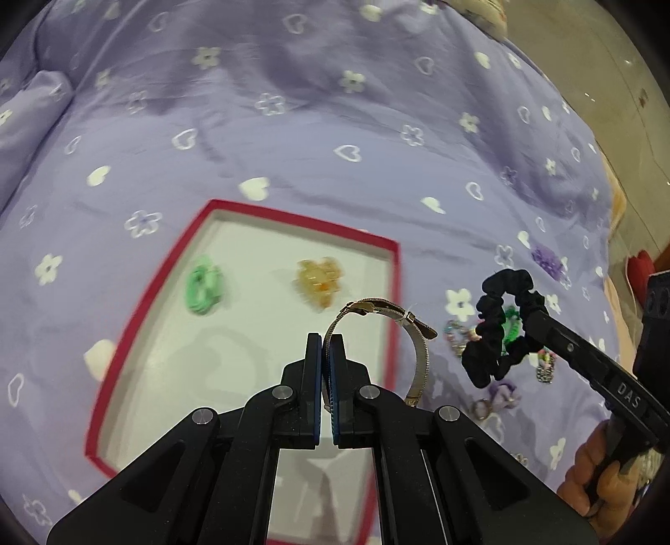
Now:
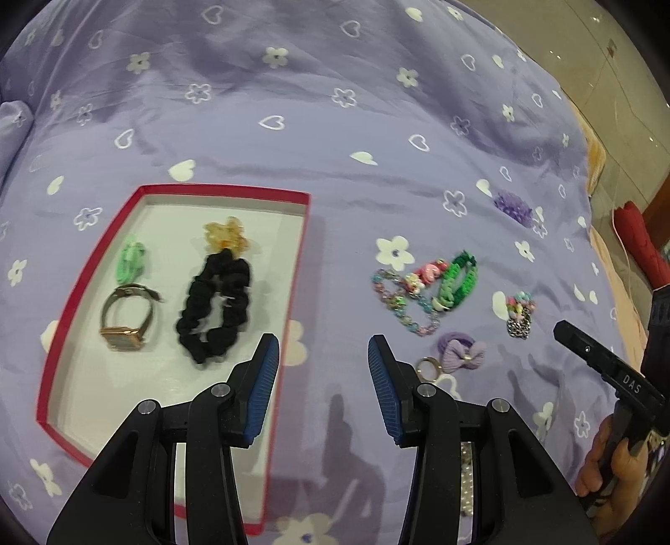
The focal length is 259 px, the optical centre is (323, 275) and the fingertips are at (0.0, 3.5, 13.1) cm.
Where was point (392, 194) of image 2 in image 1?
[457, 246]
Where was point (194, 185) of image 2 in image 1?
[276, 211]
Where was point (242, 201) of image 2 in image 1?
[327, 236]
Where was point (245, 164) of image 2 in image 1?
[324, 194]
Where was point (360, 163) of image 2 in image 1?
[430, 210]
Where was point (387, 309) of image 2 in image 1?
[455, 357]
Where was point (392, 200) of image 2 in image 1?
[457, 252]
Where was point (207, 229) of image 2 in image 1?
[303, 267]
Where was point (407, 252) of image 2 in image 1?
[469, 304]
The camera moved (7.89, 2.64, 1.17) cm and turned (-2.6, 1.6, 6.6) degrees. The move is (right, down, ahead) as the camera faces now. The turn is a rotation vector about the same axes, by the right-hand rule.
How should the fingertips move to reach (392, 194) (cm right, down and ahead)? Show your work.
Same point in image 1: (457, 246)
Lens distortion: too large to triangulate
Depth ~ 30.1 cm
Right of the camera ~ 8.5 cm
Down from the camera ~ -10.0 cm
Offset = (right, down, depth) - fingertips = (8.5, -10.0, 30.1) - (0.0, 3.5, 13.1) = (8.5, -13.5, 17.0) cm
Between the fingers? no
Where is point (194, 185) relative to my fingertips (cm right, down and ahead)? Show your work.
Same point in image 1: (276, 211)
Lens distortion: too large to triangulate
Depth ~ 24.8 cm
Right of the camera ~ -14.1 cm
Down from the camera ~ -9.9 cm
Offset = (right, down, depth) - fingertips = (-14.1, -9.9, 24.8) - (0.0, 3.5, 13.1) = (-14.1, -13.4, 11.7) cm
Between the fingers? no
